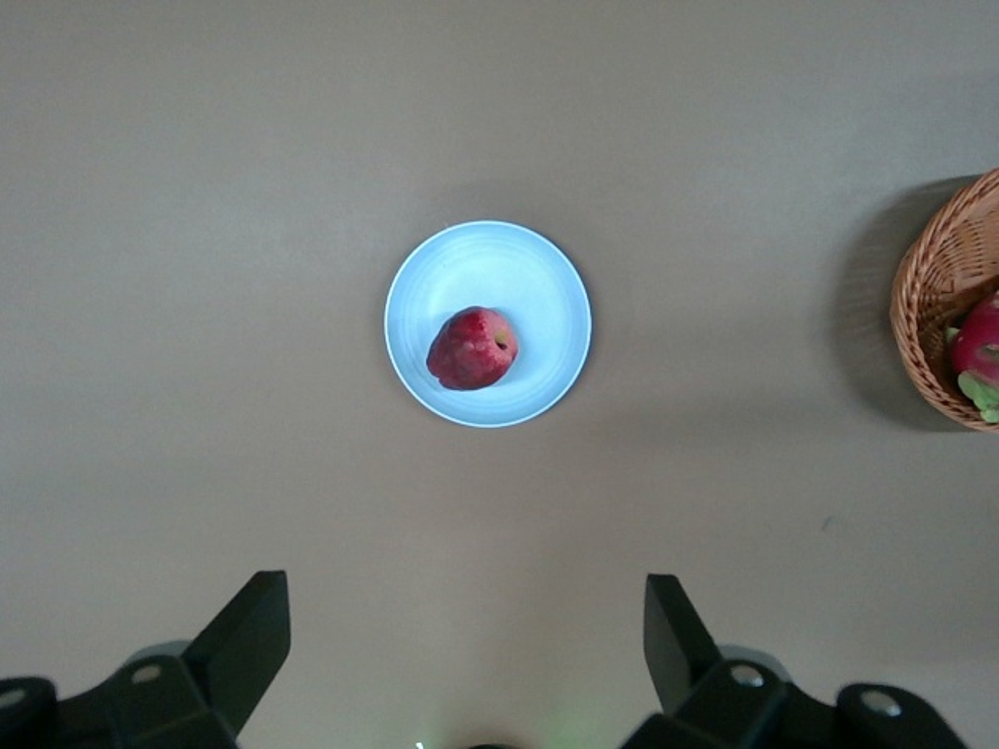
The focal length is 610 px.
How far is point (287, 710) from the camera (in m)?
0.69
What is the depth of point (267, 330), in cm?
61.3
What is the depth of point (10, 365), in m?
0.62
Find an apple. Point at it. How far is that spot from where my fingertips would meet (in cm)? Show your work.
Where the fingertips would meet: pixel (466, 609), depth: about 16.4 cm
Apple: pixel (473, 350), depth: about 54.4 cm
Forward = object depth - fingertip depth = 54.4 - 16.4 = 38.0 cm
Right of the fingertips: about -1.7 cm
Down from the fingertips: about -9.0 cm
Straight-line distance = sqrt(forward^2 + right^2 + down^2) = sqrt(38.0^2 + (-1.7)^2 + (-9.0)^2) = 39.1 cm
